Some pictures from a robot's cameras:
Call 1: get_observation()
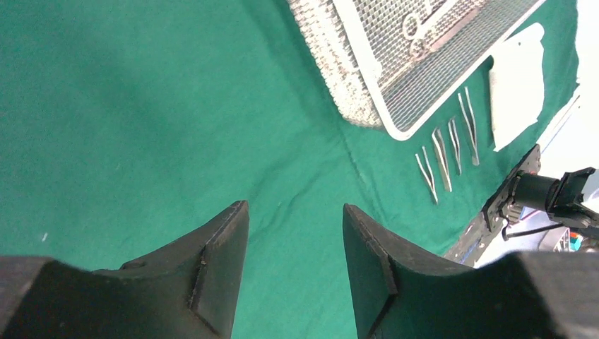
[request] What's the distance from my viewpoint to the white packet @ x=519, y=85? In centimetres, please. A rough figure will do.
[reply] 44 cm.
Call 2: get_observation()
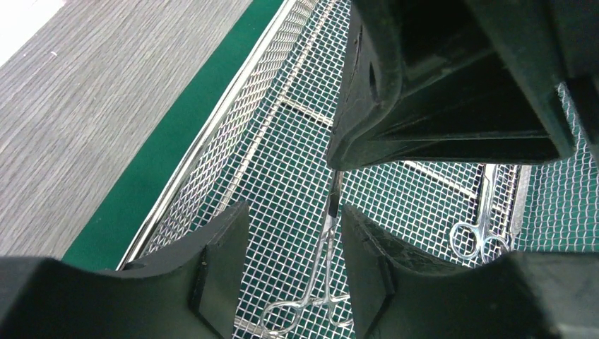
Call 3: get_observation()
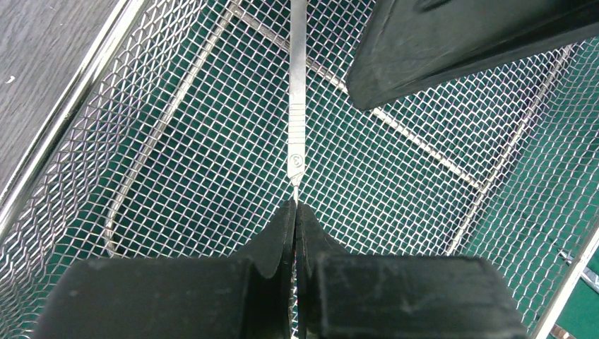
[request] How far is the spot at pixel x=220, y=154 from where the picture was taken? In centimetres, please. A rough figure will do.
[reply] 17 cm.
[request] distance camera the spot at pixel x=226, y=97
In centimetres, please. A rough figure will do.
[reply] 17 cm.
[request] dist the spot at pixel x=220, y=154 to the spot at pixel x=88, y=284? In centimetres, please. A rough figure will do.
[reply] 15 cm.
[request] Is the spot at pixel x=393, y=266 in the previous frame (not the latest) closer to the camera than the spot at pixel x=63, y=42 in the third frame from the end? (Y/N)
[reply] Y.
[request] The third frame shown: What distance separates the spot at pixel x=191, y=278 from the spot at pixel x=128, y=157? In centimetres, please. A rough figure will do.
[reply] 15 cm.
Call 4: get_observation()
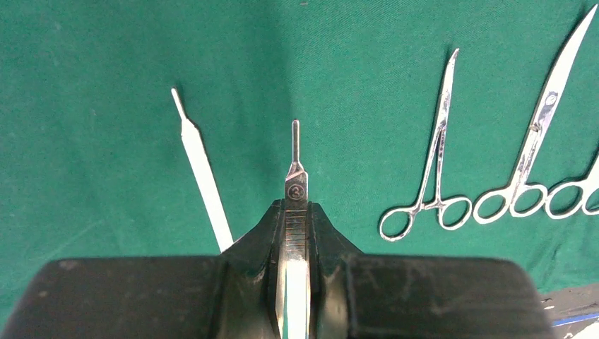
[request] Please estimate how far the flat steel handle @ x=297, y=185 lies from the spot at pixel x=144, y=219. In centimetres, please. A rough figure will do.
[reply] 10 cm.
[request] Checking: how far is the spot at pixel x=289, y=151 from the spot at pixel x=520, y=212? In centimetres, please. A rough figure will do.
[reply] 18 cm.
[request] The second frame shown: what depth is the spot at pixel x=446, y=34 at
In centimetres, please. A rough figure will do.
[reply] 5 cm.
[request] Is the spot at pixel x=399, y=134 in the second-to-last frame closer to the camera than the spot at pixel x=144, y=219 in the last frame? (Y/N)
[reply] N.
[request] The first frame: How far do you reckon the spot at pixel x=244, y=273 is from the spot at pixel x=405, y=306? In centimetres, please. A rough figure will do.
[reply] 25 cm.
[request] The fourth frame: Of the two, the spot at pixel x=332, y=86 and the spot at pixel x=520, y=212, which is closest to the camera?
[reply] The spot at pixel x=332, y=86.
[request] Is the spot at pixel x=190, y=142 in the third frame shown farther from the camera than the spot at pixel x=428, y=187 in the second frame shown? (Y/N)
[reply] N.
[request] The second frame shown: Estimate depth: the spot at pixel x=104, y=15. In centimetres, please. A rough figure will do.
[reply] 24 cm.
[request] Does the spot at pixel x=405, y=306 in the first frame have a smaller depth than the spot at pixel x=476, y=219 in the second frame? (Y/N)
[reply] Y.
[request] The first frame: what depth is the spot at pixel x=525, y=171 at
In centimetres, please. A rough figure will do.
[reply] 58 cm.
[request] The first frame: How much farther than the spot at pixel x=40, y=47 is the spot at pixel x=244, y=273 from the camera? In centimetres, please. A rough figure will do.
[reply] 11 cm.
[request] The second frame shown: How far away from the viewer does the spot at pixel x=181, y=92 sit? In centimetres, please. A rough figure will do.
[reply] 23 cm.
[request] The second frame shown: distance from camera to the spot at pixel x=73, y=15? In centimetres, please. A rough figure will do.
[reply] 23 cm.
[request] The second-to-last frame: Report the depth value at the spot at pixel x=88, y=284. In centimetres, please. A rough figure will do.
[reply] 3 cm.
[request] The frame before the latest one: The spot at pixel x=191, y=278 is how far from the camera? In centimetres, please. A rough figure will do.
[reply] 3 cm.
